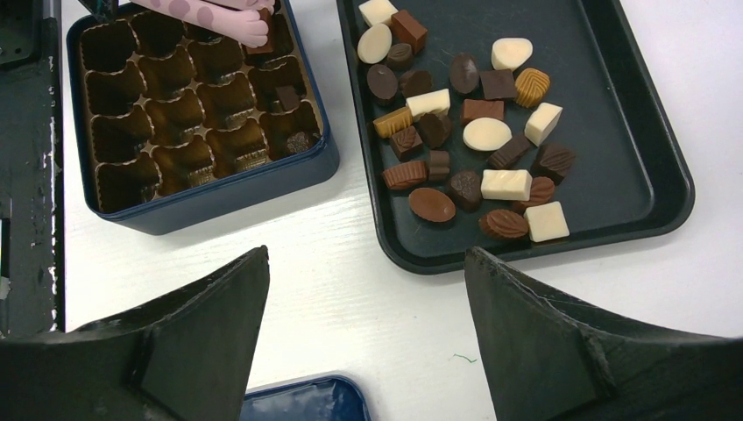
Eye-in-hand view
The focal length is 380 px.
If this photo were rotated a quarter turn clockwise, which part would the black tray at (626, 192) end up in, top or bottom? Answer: bottom
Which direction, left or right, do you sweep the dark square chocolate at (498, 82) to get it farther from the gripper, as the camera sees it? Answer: right
